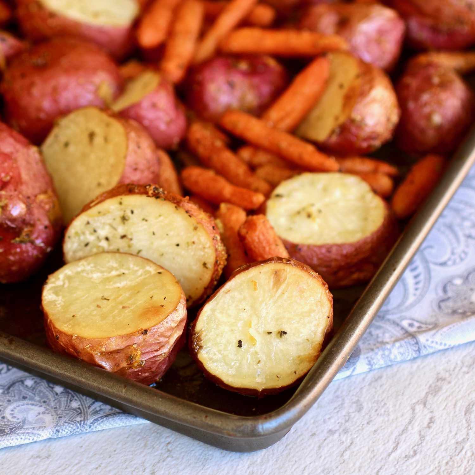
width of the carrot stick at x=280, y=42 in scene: 1.2 cm
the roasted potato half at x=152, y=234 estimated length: 5.2 cm
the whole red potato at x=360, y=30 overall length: 4.7 cm
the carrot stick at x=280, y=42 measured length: 5.8 cm
